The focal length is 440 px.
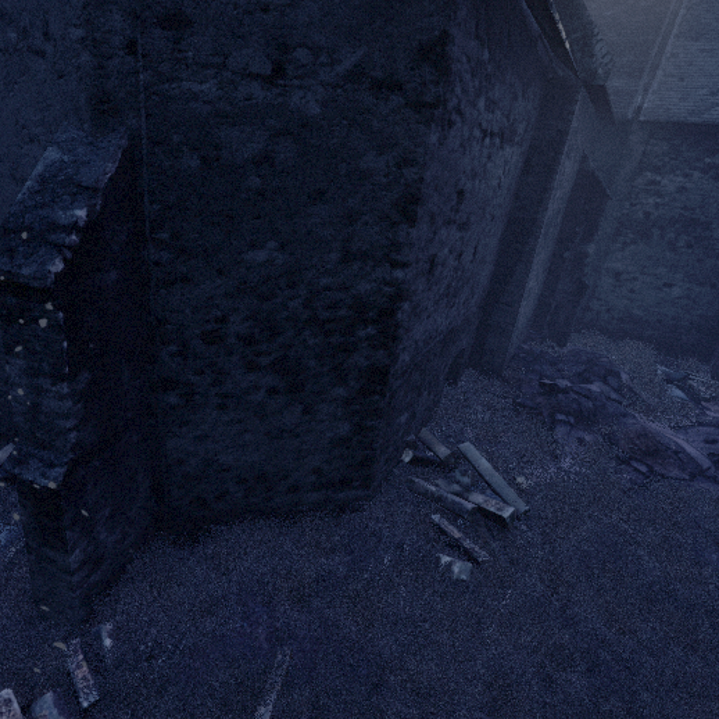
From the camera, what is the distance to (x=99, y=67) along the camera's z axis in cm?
348

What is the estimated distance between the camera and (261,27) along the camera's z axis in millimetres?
3769

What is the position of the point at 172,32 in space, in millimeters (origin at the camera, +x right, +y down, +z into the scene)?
(-1600, -2794, 3557)

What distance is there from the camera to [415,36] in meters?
4.26

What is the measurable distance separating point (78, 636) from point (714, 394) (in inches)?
592

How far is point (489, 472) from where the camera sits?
25.4ft

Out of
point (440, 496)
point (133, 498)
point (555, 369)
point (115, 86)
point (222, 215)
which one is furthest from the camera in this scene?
point (555, 369)

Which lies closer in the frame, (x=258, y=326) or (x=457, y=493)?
(x=258, y=326)

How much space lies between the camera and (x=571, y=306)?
14.1 m

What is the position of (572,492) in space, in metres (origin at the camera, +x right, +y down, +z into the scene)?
(3.41, 2.12, 7.58)

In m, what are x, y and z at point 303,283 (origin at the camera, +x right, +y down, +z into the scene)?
(-0.65, -0.86, 4.97)

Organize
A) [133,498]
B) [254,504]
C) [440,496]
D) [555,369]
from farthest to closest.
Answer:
1. [555,369]
2. [440,496]
3. [254,504]
4. [133,498]

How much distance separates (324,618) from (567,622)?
10.2 ft

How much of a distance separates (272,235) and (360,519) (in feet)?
14.5

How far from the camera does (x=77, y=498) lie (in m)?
4.14

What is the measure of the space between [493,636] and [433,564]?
1.04 metres

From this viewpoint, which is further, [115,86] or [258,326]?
[258,326]

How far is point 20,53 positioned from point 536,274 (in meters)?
11.0

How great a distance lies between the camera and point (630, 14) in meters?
15.0

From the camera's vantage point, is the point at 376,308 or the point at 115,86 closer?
the point at 115,86

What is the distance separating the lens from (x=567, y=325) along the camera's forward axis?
14290 mm

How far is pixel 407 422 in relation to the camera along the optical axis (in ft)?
24.6

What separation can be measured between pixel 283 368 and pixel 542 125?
26.0ft
